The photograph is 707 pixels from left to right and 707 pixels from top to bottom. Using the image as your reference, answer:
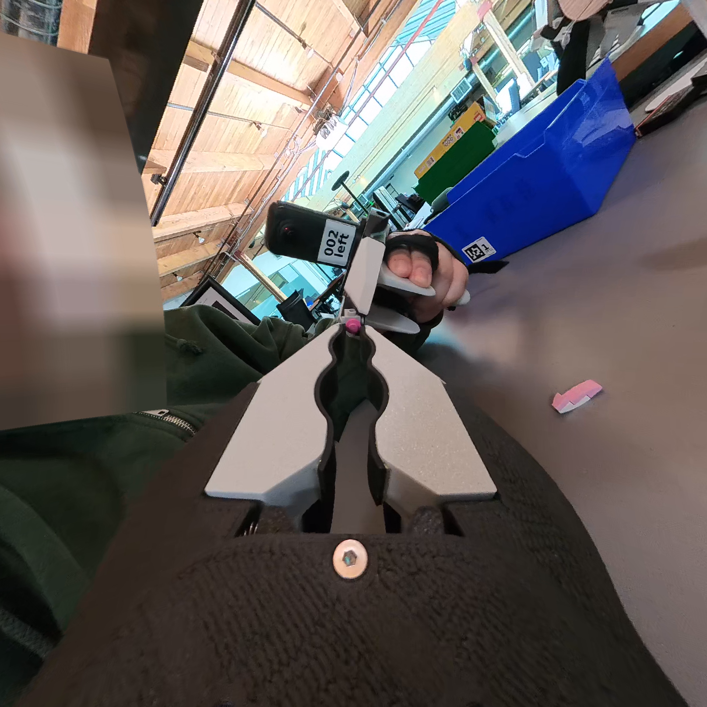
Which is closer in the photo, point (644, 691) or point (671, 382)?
point (644, 691)

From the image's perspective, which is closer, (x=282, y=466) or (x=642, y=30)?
(x=282, y=466)

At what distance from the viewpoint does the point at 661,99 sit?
0.404m

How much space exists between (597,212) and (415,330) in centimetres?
27.0

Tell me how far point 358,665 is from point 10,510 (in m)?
0.253

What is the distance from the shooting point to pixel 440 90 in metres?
4.984

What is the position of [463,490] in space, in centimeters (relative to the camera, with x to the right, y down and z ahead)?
(2.4, 3.0, 6.5)

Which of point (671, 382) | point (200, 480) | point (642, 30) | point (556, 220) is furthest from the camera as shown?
point (642, 30)

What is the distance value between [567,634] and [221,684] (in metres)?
0.048

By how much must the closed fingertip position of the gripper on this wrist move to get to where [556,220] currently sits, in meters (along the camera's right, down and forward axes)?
(0.229, -0.136, 0.180)

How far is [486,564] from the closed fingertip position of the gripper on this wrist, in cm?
11.7

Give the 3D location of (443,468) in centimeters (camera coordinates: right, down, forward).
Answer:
(2.1, 2.7, 6.9)

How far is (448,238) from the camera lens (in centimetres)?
42.9

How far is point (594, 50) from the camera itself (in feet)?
1.761

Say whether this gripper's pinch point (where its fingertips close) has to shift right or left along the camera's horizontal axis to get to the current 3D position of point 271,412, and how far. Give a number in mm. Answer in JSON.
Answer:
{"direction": "left", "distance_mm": 23}

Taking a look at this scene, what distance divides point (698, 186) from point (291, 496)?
1.170 ft

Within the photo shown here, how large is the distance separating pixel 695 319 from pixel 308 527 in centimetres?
29.4

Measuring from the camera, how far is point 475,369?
26.4 cm

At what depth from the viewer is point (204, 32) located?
296.4 cm

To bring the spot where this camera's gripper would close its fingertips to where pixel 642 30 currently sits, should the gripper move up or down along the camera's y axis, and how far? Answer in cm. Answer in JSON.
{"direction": "up", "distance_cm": 55.5}

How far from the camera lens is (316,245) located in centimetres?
27.8

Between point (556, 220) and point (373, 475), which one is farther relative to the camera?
point (556, 220)

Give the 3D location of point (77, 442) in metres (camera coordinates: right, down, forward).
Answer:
(-0.220, 0.071, 0.236)

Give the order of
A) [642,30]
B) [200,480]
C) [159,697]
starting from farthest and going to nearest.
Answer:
[642,30]
[200,480]
[159,697]

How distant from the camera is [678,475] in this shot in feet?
0.373

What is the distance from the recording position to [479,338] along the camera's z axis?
29.8 centimetres

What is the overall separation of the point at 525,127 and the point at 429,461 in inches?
22.78
